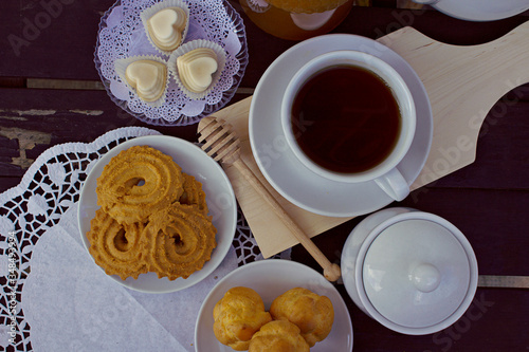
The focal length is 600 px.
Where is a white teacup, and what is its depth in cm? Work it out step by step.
Position in the image: (403, 135)
Endpoints: (315, 57), (407, 193)
Span in pixels = √((407 - 315)² + (193 - 57)²) = 164 px
True span ≈ 12.0 cm
Distance = focal length × true span / span in pixels = 600 × 12.0 / 164 = 43.9 cm
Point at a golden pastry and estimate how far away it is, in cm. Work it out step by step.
Position in the image: (139, 184)
Endpoints: (97, 202), (179, 166)
Span in pixels = √((179 - 97)² + (202 - 166)²) = 90 px
True span ≈ 7.4 cm
Distance = focal length × true span / span in pixels = 600 × 7.4 / 90 = 49.3 cm
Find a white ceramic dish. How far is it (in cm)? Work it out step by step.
Position in the image: (289, 163)
Endpoints: (325, 214), (331, 34)
Span in pixels = √((331 - 325)² + (214 - 34)²) = 180 px
True span ≈ 13.9 cm
Distance = focal length × true span / span in pixels = 600 × 13.9 / 180 = 46.3 cm
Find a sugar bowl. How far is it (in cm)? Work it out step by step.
Position in the image: (409, 271)
Endpoints: (347, 239), (471, 301)
Span in pixels = √((471 - 347)² + (301 - 239)²) = 139 px
True span ≈ 10.2 cm
Distance = focal length × true span / span in pixels = 600 × 10.2 / 139 = 44.0 cm
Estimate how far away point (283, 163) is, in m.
0.468
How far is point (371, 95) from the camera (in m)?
0.458
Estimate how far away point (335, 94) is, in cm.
46.1
